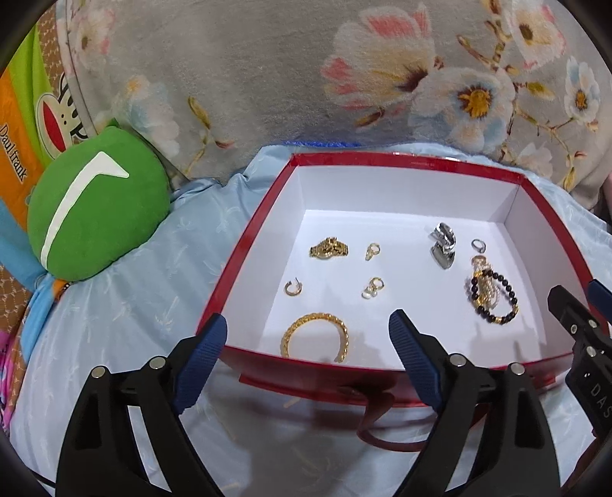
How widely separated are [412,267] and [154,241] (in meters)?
0.38

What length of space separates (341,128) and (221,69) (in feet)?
0.74

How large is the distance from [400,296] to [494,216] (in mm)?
215

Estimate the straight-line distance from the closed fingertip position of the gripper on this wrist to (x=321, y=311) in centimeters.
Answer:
9.5

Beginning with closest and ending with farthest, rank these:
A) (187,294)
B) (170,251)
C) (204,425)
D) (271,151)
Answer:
(204,425) → (187,294) → (170,251) → (271,151)

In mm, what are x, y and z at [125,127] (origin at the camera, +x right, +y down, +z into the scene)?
(-385, -257, 342)

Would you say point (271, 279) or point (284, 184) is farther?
point (284, 184)

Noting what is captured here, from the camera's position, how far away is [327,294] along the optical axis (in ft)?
0.77

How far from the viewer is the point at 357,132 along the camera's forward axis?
361mm

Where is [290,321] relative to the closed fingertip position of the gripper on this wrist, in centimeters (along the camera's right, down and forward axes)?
(-1.5, 3.5, 8.6)

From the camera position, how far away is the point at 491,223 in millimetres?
262

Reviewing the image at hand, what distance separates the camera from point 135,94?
27.7 cm

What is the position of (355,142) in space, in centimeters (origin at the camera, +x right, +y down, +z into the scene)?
(8.7, -18.5, 37.8)

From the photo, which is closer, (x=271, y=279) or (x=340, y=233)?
(x=271, y=279)

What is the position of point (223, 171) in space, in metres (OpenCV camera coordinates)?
(-0.164, -0.153, 0.434)

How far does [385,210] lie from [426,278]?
0.12 metres

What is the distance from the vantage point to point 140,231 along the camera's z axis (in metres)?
0.36

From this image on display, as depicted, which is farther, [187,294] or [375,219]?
[375,219]

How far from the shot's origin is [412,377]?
79 millimetres

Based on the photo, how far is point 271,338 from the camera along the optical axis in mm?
205

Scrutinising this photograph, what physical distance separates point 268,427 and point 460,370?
5.94 inches

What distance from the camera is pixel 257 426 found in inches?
5.64

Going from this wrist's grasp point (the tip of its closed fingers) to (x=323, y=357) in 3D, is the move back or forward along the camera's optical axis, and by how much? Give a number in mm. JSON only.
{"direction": "forward", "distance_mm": 56}

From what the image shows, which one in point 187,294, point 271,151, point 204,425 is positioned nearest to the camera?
point 204,425

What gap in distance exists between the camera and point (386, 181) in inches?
11.05

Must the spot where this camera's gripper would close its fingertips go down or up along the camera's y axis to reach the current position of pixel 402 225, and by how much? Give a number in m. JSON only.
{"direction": "up", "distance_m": 0.064}

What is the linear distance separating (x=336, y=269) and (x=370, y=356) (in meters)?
0.10
